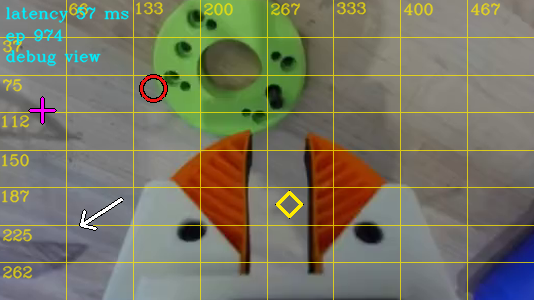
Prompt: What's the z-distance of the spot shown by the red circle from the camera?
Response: 242 millimeters.

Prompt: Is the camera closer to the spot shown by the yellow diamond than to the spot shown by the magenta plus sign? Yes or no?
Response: No.

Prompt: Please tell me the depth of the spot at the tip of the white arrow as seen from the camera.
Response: The spot at the tip of the white arrow sits about 300 millimeters away.

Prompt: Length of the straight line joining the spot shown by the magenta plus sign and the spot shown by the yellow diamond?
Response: Roughly 184 millimeters.

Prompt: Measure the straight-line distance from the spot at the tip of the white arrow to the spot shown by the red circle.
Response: 136 millimeters

